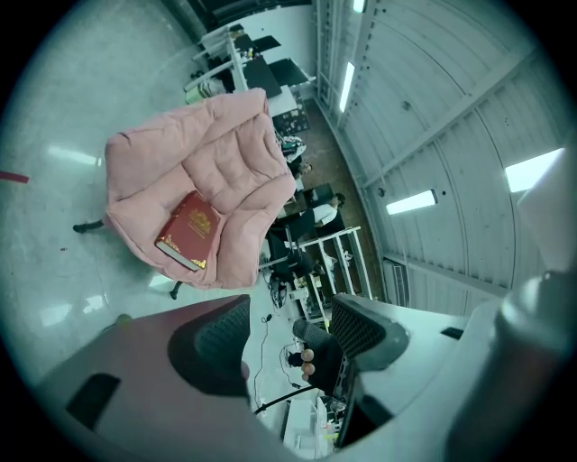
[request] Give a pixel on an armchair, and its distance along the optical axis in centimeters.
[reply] (216, 170), 57 cm
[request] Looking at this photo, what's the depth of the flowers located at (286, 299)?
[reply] Not in this picture.
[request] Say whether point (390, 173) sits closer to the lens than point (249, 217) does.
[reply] No.
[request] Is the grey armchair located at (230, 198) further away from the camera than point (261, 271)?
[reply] No grey armchair in this image.
